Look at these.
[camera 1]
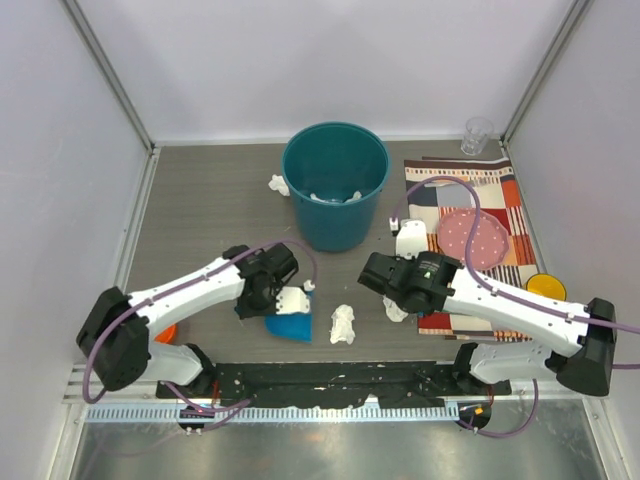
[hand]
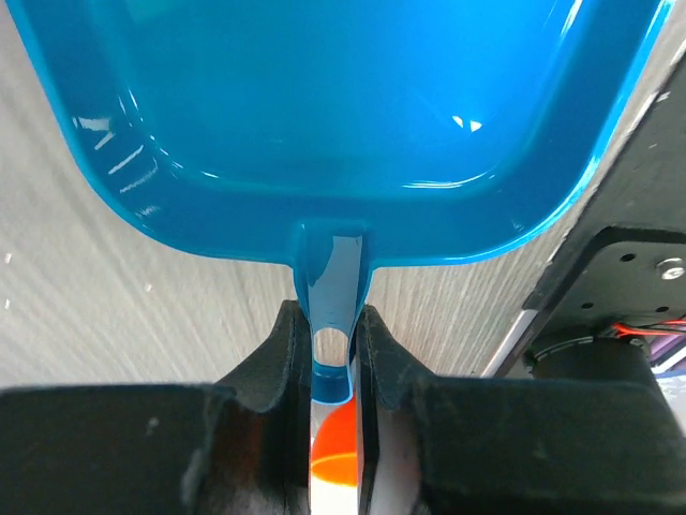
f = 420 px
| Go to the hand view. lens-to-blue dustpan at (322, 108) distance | 112 mm |
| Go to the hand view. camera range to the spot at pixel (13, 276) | 239 mm |
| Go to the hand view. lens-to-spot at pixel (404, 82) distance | 107 mm |
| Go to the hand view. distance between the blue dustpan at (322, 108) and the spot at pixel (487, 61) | 43 mm |
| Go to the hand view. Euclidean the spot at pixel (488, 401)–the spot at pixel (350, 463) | 348 mm |
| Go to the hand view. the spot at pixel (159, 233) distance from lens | 103 mm |
